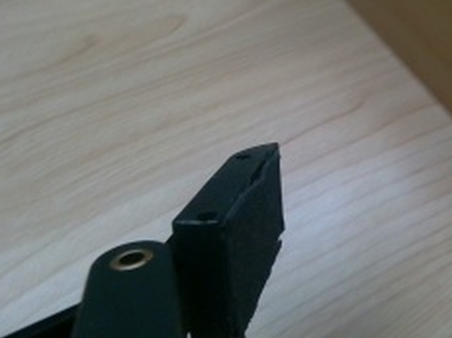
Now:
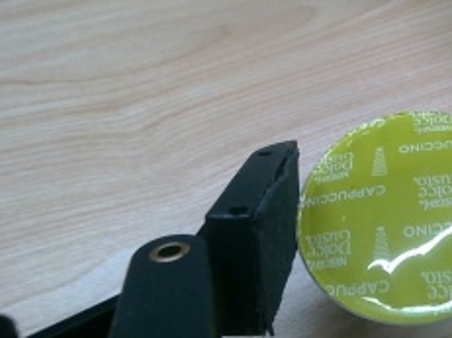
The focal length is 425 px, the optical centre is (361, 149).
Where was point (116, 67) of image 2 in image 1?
out of view
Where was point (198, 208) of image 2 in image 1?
[58, 215]
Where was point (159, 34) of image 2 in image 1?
[18, 48]
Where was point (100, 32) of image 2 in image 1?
out of view
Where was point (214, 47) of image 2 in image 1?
[78, 58]
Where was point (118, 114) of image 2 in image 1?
out of view
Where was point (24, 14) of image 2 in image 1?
out of view
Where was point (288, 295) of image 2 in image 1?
hidden
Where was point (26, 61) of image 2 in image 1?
out of view
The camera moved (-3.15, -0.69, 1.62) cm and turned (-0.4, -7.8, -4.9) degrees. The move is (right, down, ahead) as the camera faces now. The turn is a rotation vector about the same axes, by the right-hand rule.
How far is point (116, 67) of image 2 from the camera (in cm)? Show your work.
In image 1: out of view, so can't triangulate
Depth ≈ 18.0 cm
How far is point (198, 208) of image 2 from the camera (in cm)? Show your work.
In image 1: (58, 215)
Lens distortion: small
Corrected for the turn = (58, 215) rotated by (0.4, 7.8, 4.9) degrees = (134, 185)
Disparity in x = 134 − 198 = -64 px
Pixels from centre = 134 − 361 = -227 px
Depth = (focal length × move right − pixels from centre × move ahead) / disparity = (425 × (-3.15) − (-227) × 1.62) / (-64) = (-1338.75 − (-367.74)) / (-64) = -971.01 / (-64) = 15.2 cm
